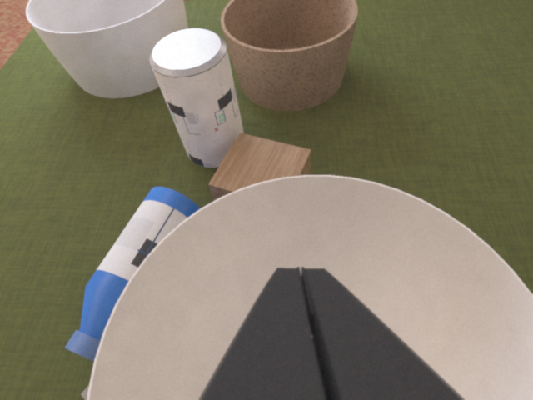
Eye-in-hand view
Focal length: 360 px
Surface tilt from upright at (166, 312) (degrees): 26
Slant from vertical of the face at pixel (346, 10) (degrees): 5
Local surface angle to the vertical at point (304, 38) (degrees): 8
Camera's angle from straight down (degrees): 35
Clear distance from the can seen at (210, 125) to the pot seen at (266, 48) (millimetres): 38
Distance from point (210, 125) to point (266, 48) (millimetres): 216
